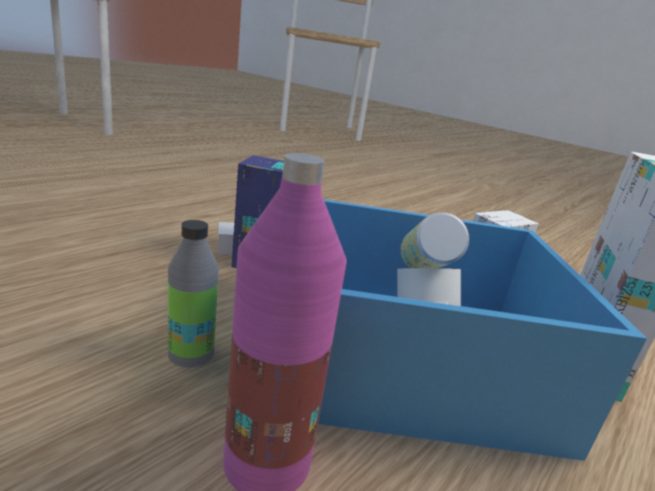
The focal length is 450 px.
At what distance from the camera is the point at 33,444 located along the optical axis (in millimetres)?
435

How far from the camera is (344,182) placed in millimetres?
1478

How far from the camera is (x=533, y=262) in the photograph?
68.5cm

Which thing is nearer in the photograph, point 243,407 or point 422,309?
point 243,407

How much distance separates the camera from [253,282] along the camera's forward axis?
1.105 feet

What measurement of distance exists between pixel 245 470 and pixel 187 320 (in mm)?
196

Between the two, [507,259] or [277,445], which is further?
[507,259]

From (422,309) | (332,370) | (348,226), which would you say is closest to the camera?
(422,309)

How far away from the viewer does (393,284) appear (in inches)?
29.98

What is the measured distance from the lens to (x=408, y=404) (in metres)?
0.495

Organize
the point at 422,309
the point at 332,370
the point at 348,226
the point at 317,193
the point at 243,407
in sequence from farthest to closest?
the point at 348,226 → the point at 332,370 → the point at 422,309 → the point at 243,407 → the point at 317,193

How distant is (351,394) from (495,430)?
6.61 inches

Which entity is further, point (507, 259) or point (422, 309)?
point (507, 259)

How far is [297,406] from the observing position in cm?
38.0

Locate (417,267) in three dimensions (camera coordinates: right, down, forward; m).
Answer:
(0.127, 0.031, 0.639)

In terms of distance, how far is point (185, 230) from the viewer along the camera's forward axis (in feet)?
1.670

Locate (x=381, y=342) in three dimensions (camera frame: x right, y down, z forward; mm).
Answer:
(55, 100, 464)

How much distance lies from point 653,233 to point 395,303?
0.349 m

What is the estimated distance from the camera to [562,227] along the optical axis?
1363mm

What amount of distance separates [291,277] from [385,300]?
148mm

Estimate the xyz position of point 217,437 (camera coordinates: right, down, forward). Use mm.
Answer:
(-116, 202, 474)

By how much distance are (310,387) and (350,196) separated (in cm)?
100.5

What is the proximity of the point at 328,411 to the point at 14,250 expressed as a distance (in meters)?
0.627
